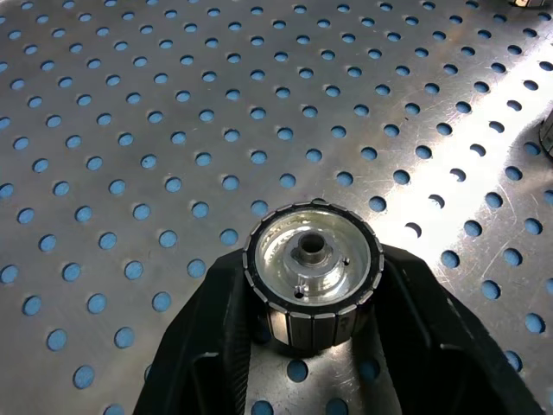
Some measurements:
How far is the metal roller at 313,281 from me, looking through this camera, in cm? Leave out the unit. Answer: 8.8
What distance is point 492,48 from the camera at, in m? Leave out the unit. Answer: 0.162
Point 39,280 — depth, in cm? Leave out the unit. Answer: 12.1
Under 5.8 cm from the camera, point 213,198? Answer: no
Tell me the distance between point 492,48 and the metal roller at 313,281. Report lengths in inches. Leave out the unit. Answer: 6.0
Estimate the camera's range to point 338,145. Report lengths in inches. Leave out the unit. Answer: 5.6
